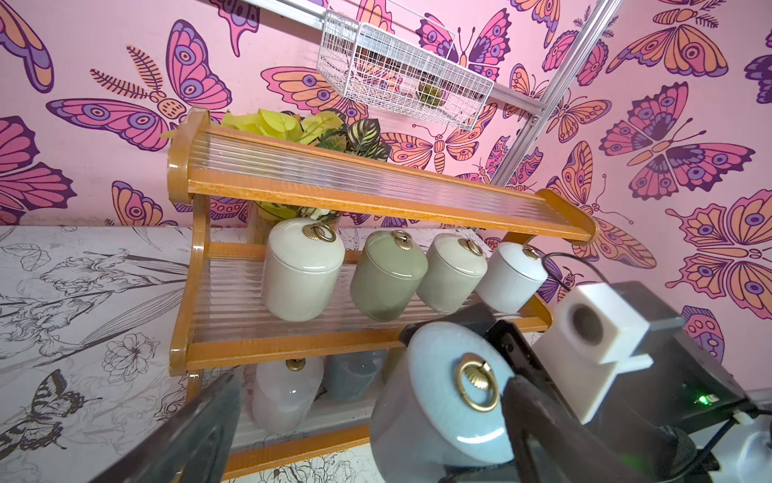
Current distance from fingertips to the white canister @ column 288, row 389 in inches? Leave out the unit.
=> 9
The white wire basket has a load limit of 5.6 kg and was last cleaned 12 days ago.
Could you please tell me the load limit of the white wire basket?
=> The load limit of the white wire basket is 5.6 kg.
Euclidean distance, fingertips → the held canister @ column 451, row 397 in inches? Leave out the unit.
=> 3
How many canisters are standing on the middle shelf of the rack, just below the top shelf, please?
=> There are four canisters on that shelf.
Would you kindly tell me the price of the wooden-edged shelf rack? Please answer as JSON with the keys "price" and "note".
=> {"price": null, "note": "The price can't be told from the photo."}
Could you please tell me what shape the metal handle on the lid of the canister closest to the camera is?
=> It is shaped like a ring.
